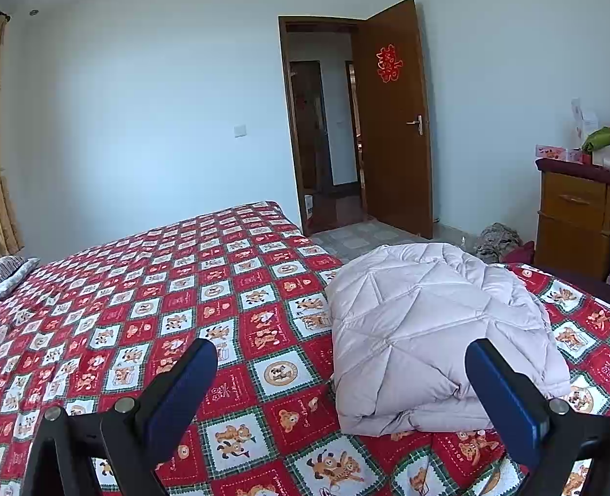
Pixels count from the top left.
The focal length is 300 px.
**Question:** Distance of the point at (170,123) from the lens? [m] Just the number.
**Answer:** 2.05

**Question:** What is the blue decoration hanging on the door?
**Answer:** The decoration is red, not blue.

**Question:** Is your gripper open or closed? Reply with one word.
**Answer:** Open

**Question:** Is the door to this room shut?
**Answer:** No, it's open.

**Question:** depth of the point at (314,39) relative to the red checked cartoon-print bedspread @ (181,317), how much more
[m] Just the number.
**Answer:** 2.06

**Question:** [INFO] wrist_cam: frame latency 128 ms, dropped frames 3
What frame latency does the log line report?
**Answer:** 128 ms

